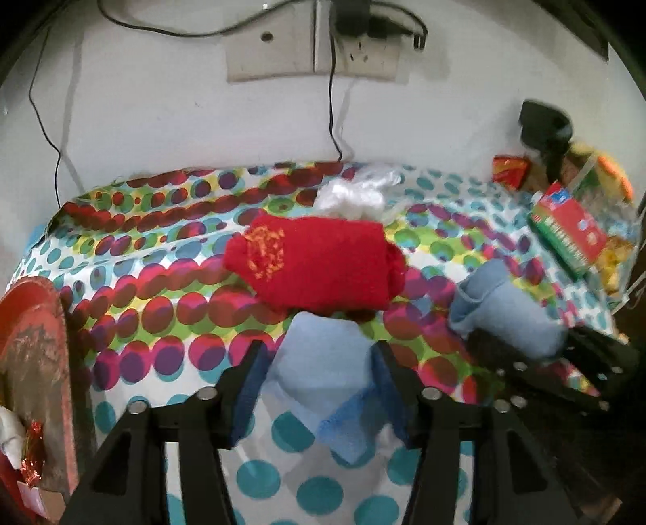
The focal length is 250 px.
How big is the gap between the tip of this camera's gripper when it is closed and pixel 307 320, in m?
0.01

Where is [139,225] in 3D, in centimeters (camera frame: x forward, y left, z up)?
(21.6, 19.6, 5.9)

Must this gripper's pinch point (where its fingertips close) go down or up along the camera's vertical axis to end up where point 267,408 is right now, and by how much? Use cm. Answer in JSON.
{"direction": "down", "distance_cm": 3.8}

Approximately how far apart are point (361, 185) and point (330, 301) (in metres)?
0.11

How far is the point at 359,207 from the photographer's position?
19.3 cm

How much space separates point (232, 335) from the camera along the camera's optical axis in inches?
5.91

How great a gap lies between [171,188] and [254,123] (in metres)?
0.12

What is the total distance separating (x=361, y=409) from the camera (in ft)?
0.36

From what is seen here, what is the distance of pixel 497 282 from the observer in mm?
129

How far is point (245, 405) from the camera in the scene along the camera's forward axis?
3.06 inches

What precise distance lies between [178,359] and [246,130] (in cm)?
22.7

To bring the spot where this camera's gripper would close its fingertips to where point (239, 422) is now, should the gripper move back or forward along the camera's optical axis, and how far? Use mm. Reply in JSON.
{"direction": "back", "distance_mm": 61}

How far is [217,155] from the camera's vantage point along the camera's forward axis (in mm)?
238

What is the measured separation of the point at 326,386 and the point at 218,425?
0.06m

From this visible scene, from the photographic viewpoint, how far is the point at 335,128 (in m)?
0.24

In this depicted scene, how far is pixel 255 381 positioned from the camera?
0.09 m

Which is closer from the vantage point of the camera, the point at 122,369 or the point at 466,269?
the point at 122,369

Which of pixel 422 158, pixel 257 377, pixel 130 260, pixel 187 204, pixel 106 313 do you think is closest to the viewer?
pixel 257 377

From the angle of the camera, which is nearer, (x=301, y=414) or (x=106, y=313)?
(x=301, y=414)

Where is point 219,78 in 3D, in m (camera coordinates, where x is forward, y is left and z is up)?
(0.168, 0.097, 0.195)

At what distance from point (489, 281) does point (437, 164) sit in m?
0.22

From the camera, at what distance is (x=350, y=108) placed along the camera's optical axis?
8.53 inches

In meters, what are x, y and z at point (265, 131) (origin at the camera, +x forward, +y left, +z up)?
(0.227, 0.057, 0.157)

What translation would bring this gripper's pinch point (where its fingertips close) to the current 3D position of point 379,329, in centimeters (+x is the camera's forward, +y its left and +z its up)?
(2.5, -4.0, 0.2)

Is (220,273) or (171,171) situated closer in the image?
(220,273)

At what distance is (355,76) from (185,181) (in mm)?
218

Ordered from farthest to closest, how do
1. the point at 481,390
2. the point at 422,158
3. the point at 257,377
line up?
the point at 422,158
the point at 481,390
the point at 257,377
